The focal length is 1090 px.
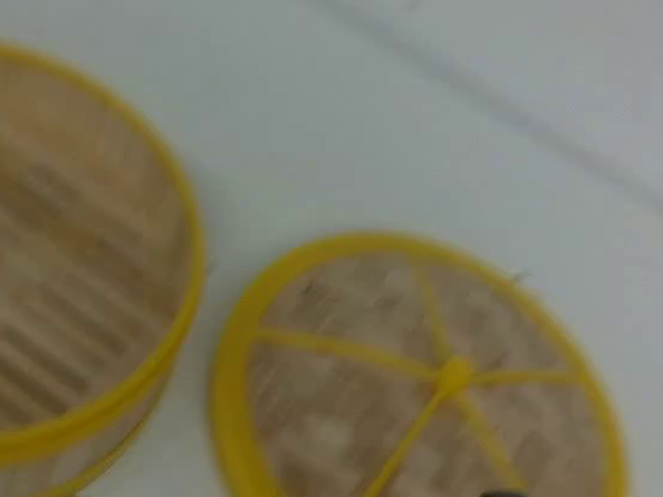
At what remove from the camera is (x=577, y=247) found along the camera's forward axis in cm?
69.6

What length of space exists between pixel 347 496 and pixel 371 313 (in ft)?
0.331

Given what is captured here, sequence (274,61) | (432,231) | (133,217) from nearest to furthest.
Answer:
(133,217), (432,231), (274,61)

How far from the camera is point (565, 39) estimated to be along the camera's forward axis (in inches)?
27.66

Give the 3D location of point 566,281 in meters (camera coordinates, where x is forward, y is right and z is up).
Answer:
(0.673, 0.141, -0.020)

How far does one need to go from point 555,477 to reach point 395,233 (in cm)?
17.8

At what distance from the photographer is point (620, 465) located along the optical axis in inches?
22.43

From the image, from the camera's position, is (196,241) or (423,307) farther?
(423,307)

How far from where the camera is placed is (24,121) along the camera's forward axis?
0.544 meters

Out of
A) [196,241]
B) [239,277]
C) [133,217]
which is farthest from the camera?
[239,277]

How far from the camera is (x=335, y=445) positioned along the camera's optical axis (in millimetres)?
505

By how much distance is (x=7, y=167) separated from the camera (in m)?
0.532

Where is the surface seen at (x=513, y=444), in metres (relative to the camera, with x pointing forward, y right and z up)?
(0.535, 0.088, -0.096)

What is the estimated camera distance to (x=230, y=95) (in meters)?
0.675

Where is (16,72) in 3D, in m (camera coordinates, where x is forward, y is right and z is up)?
(0.534, -0.156, 0.087)

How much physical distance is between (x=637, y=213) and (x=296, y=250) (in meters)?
0.273

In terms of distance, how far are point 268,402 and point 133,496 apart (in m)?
0.078

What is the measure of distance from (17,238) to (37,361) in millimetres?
72

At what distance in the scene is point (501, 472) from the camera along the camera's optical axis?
523 mm

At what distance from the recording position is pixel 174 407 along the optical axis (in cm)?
52.1

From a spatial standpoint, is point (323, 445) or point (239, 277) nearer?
point (323, 445)

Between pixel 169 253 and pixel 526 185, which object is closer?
pixel 169 253

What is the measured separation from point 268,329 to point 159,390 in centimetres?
7.3
